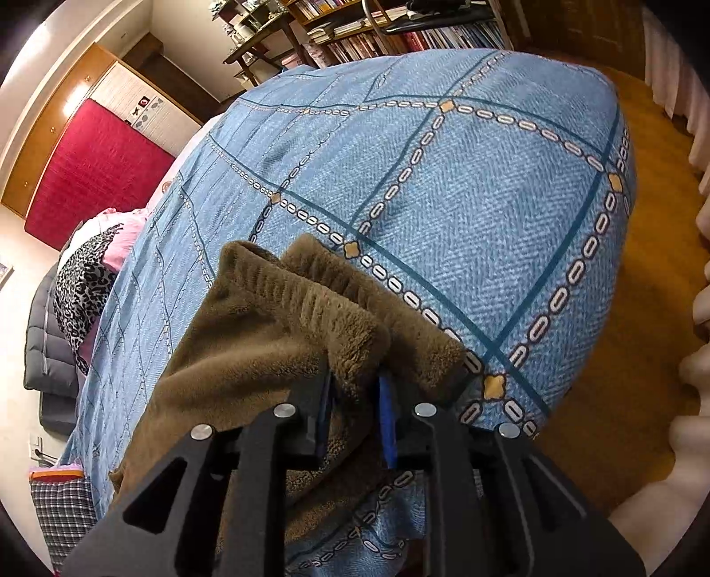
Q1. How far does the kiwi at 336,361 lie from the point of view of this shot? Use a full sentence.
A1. I can't see the kiwi here.

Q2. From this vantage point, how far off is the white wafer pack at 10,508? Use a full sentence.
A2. I don't see any white wafer pack in this image.

